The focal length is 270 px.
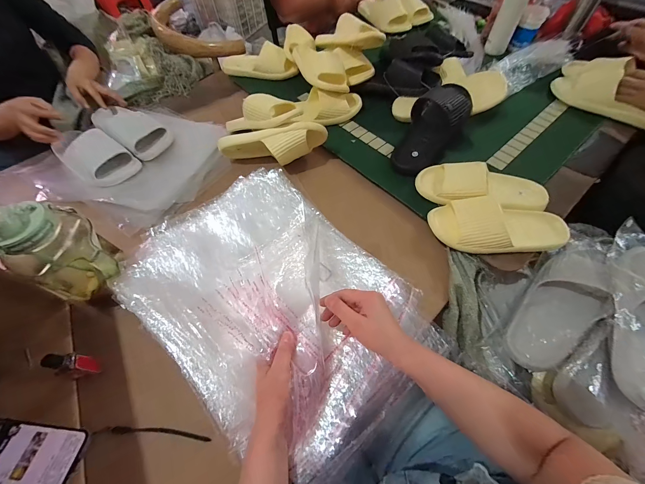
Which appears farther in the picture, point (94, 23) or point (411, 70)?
point (94, 23)

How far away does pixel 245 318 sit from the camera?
377mm

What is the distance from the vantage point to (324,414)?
38.8 cm

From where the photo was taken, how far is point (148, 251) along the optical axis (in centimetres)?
49.3

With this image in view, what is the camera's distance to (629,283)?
0.406 metres

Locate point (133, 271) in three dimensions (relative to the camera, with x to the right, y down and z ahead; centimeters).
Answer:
(-31.7, 5.0, 45.6)

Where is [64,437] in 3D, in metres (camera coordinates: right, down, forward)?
(-0.351, 0.266, 0.369)

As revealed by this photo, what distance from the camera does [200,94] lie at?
844 mm

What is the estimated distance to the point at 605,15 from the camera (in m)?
0.858

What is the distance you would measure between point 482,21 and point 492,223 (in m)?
0.979

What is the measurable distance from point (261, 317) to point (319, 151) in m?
0.457

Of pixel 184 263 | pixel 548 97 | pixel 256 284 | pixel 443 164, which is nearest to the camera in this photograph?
pixel 256 284

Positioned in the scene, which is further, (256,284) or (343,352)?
(343,352)

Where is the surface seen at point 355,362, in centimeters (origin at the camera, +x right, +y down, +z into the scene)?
(5.1, 18.6, 42.0)

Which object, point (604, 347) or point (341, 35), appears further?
point (341, 35)

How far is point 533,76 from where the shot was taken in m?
0.813

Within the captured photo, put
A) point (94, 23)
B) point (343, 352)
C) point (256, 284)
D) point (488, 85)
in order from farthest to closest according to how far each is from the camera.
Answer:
point (94, 23) → point (488, 85) → point (343, 352) → point (256, 284)

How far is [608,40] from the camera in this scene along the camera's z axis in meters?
0.809

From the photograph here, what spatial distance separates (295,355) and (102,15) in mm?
1253

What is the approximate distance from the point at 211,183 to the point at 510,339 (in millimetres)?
686

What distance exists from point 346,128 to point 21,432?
0.806m

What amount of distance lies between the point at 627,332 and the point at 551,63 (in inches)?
32.76

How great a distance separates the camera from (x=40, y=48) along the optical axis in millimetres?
793
